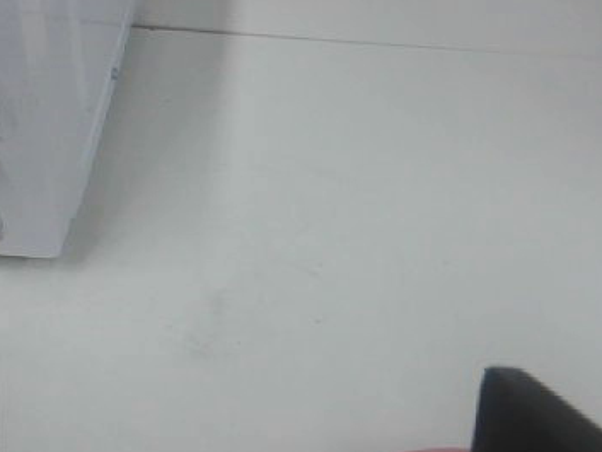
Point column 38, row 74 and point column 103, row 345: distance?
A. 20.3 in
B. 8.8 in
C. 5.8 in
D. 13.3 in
C. 5.8 in

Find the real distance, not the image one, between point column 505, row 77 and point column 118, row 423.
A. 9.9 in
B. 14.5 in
B. 14.5 in

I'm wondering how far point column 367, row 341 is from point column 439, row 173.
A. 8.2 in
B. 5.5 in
B. 5.5 in

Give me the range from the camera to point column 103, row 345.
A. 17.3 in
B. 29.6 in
A. 17.3 in

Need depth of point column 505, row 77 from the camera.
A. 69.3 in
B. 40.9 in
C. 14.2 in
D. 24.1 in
D. 24.1 in

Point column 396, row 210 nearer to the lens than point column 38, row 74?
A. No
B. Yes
A. No

